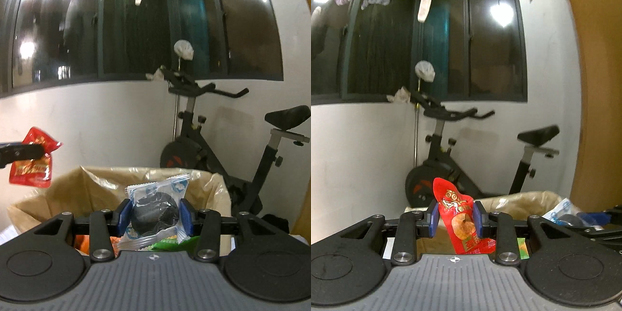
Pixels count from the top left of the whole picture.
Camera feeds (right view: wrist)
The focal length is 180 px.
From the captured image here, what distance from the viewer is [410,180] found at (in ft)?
4.212

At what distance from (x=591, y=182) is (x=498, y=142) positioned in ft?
2.542

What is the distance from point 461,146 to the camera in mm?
1391

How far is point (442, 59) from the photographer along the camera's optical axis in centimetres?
147.7

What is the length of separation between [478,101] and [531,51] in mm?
550

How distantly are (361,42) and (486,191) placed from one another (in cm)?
150.4

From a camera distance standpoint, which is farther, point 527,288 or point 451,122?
point 451,122

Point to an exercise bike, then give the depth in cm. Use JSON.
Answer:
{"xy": [455, 169], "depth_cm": 113.3}

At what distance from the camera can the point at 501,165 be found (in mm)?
1276

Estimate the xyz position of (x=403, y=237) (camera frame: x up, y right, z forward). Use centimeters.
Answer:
(-3.7, -2.8, 7.1)

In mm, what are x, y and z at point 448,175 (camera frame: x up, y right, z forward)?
(-130, -111, 1135)

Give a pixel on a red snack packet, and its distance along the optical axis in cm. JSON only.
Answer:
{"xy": [461, 220], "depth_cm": 13.7}

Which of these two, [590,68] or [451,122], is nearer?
[590,68]

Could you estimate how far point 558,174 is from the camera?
3.595 feet

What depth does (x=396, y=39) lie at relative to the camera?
1.264 meters

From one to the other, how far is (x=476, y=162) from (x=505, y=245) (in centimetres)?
129.2

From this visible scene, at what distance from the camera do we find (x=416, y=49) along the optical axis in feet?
4.741

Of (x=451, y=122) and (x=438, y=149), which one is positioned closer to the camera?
(x=438, y=149)

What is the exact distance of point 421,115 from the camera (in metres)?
1.486
